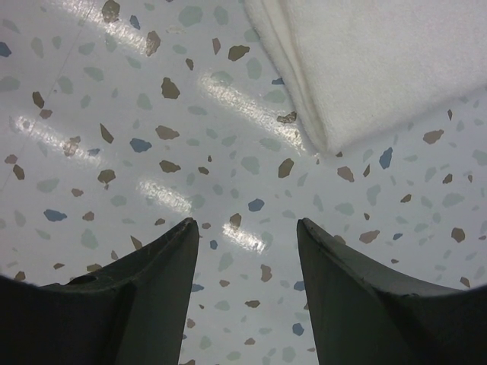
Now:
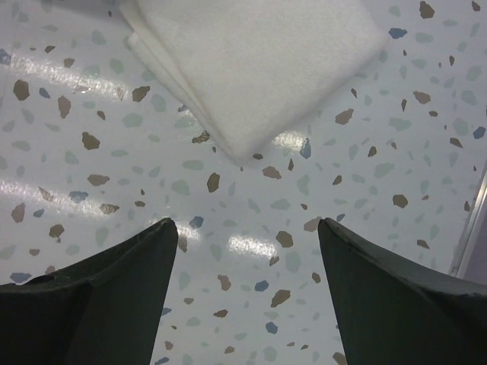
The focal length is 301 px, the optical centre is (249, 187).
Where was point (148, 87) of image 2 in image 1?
[247, 48]
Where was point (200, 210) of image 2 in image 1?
[264, 193]
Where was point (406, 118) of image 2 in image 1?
out of view
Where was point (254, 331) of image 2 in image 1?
[280, 328]
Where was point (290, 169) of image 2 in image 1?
[364, 175]
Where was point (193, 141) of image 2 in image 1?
[278, 120]
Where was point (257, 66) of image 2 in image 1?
[377, 59]
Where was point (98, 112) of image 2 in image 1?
[187, 60]
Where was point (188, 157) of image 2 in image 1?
[268, 134]
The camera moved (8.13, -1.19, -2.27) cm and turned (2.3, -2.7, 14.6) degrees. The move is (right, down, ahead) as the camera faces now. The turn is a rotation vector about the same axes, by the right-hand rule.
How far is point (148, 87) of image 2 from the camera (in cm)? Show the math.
Match in image 1: (247, 48)
Lens distortion: small
With the camera's turn undone = (247, 48) rotated by (-2.3, 2.7, -14.6) degrees = (228, 66)
Disparity in x = 228 − 148 = 80 px
Pixels from centre = 228 − 249 = -21 px
Depth = (focal length × move right − pixels from centre × move ahead) ÷ disparity = (301 × 8.13 − (-21) × (-2.27)) ÷ 80 = (2447.13 − 47.67) ÷ 80 = 2399.46 ÷ 80 = 30.0 cm
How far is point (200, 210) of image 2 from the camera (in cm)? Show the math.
Match in image 1: (264, 193)
Lens distortion: small
With the camera's turn undone = (264, 193) rotated by (-2.3, 2.7, -14.6) degrees = (281, 199)
Disparity in x = 281 − 200 = 81 px
Pixels from centre = 281 − 249 = 32 px
Depth = (focal length × move right − pixels from centre × move ahead) ÷ disparity = (301 × 8.13 − 32 × (-2.27)) ÷ 81 = (2447.13 − (-72.64)) ÷ 81 = 2519.77 ÷ 81 = 31.1 cm
